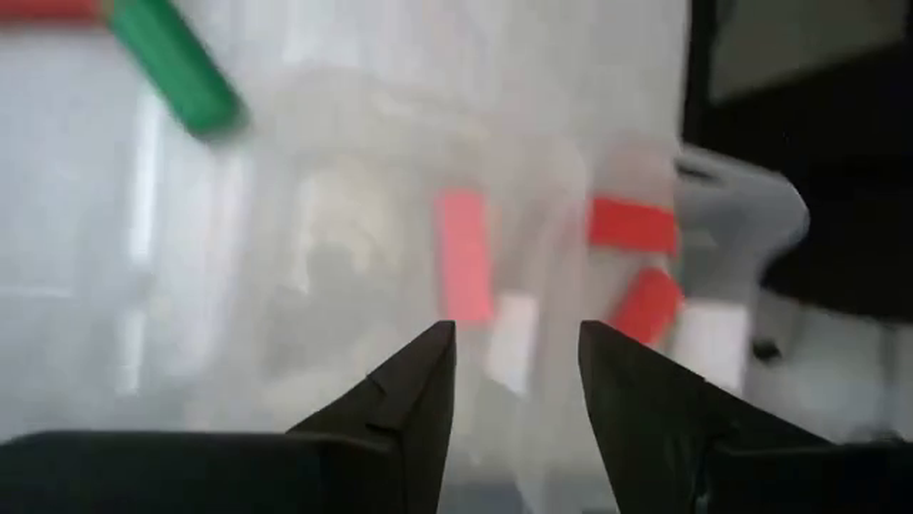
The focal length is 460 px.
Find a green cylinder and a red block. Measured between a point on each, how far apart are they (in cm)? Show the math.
Green cylinder: pixel (147, 23), depth ≈ 20.4 cm
Red block: pixel (632, 227), depth ≈ 30.3 cm
Difference across the image ≈ 26.6 cm
Depth difference = 30.3 − 20.4 = 9.9 cm
Distance = √(difference across the image² + depth difference²) = √(26.6² + 9.9²) = 28.4 cm
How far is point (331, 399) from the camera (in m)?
0.26
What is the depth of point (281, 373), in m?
0.25
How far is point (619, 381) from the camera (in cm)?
7.9
